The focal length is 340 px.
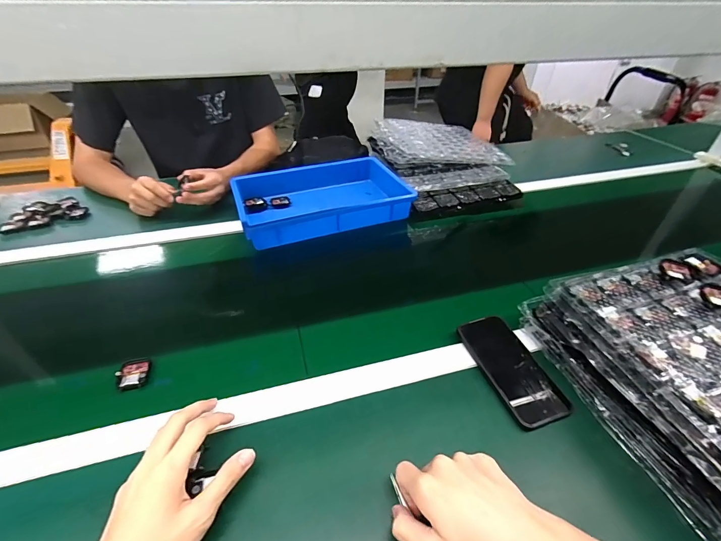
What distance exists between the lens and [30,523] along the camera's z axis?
46.5 cm

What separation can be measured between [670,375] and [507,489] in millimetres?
214

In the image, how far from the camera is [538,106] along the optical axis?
5.863ft

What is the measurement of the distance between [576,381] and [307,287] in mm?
796

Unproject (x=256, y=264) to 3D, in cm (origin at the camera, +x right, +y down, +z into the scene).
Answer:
(-32.7, -1.9, 107.4)

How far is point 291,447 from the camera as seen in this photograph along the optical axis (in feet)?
1.27

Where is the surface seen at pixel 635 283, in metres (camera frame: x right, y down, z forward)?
(0.370, 0.017, 0.462)

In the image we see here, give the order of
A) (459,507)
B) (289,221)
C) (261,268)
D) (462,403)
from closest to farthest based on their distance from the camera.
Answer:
(459,507) < (462,403) < (289,221) < (261,268)

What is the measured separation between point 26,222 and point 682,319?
1.17 metres

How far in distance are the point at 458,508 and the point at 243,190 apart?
2.439ft

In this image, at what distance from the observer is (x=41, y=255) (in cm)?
74.2

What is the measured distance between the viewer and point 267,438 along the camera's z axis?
39.3 cm

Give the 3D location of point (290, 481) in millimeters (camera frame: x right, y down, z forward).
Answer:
(-74, 224, 366)

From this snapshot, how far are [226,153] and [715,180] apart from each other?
1.49 meters

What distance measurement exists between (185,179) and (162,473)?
0.61 metres

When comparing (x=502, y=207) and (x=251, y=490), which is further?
(x=502, y=207)

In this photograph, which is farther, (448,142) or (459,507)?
(448,142)

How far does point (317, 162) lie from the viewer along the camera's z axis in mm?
881

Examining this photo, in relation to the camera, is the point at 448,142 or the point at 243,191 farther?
the point at 448,142

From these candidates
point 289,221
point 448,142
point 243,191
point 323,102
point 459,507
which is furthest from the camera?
point 323,102

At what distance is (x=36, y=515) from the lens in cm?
47.4

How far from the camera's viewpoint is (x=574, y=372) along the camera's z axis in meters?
0.44

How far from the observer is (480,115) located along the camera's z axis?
1.44 meters
